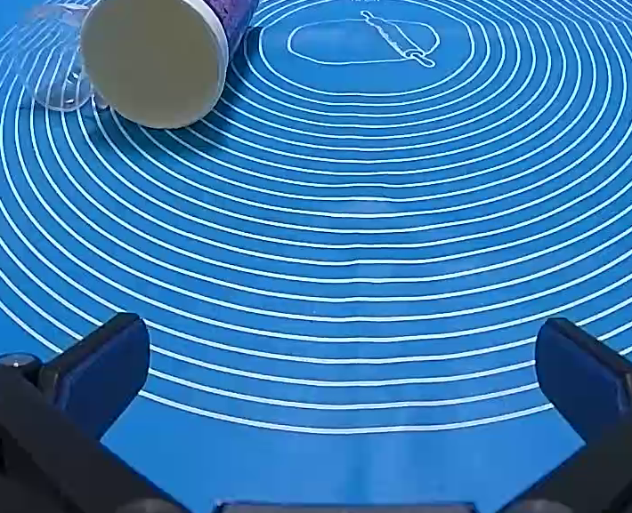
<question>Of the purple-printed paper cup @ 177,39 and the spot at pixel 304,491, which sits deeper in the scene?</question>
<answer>the purple-printed paper cup @ 177,39</answer>
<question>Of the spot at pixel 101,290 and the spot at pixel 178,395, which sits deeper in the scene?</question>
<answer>the spot at pixel 101,290</answer>
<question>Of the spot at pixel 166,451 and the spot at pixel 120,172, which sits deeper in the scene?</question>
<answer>the spot at pixel 120,172</answer>
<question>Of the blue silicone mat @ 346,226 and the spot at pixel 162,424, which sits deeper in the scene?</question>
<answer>the blue silicone mat @ 346,226</answer>
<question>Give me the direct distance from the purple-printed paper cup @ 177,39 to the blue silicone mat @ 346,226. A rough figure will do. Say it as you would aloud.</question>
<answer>five inches</answer>
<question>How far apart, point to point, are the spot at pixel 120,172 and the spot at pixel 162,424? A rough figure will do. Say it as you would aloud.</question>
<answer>six inches</answer>
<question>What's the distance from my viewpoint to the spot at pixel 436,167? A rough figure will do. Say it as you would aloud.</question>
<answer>twelve inches</answer>
